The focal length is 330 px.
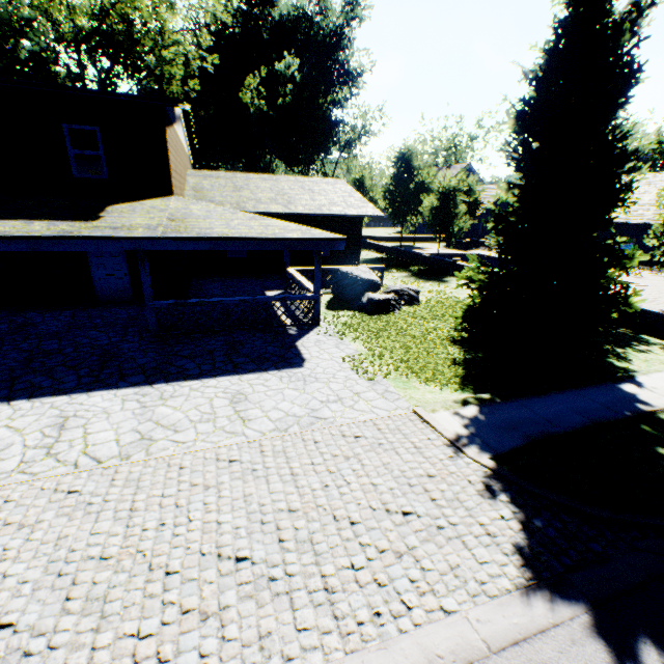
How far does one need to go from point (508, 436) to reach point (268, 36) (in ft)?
205

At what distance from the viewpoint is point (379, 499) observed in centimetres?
456

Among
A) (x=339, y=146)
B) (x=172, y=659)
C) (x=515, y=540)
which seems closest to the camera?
(x=172, y=659)

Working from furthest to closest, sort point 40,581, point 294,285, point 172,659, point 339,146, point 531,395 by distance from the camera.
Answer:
1. point 339,146
2. point 294,285
3. point 531,395
4. point 40,581
5. point 172,659

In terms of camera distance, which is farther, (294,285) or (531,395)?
(294,285)

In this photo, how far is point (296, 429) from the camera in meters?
6.05

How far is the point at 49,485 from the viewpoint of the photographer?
4668mm

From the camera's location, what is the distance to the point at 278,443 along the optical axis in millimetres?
5648

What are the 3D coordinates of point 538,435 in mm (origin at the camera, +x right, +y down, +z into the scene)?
(3716, 1853, 5961)

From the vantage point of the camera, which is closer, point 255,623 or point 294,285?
point 255,623

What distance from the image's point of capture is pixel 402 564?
12.3ft

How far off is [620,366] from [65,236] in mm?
14559

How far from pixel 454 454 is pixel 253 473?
324 cm

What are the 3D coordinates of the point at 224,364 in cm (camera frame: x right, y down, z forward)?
(-271, 82, 837)

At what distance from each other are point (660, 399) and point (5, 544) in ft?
37.8

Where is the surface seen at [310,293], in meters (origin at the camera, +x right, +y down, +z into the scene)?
(-0.75, -1.38, 11.73)

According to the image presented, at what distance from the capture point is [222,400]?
6.83 metres

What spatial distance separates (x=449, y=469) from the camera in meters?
5.15

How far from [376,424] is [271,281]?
12917 mm

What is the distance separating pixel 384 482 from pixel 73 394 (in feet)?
21.3

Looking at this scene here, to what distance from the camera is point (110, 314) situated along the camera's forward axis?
460 inches

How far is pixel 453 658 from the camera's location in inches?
118

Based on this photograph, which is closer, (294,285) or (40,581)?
(40,581)
